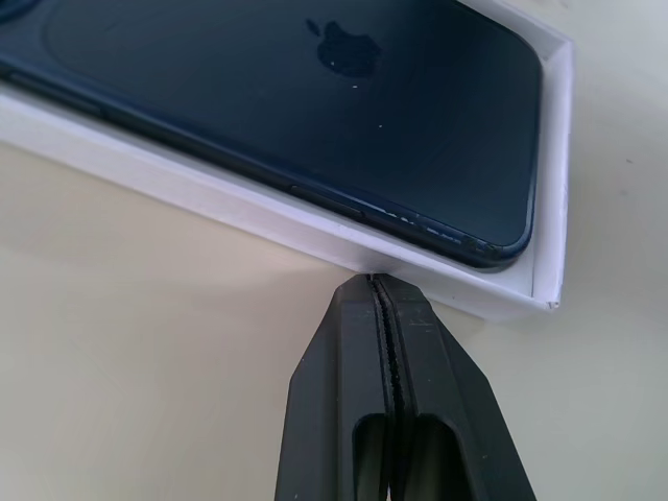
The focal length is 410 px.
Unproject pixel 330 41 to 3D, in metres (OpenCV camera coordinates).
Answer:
(-0.001, -0.053, 0.103)

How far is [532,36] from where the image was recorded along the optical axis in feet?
0.46

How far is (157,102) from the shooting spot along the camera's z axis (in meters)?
0.08

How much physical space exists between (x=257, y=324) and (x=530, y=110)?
98mm

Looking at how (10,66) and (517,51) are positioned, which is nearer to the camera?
(10,66)

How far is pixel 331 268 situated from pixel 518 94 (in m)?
0.08

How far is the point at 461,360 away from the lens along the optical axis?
0.07m

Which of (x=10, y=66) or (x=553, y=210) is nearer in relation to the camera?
(x=10, y=66)

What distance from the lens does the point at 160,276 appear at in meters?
0.10

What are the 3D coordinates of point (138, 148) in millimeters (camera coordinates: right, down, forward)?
(-39, -20, 81)

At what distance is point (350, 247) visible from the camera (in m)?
0.09

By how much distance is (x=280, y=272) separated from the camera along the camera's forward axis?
10.3cm

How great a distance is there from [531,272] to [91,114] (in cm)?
10.5

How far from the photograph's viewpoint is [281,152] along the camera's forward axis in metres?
0.09

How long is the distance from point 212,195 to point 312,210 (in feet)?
0.07

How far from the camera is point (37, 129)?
0.08 metres

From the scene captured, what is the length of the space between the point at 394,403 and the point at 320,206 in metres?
0.04

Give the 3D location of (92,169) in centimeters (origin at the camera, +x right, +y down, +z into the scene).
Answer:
(-5.4, -1.9, 9.2)

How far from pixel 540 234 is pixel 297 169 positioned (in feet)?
0.22

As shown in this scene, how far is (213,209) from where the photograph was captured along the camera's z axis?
0.305 feet

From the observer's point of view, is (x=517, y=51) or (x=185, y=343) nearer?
(x=185, y=343)
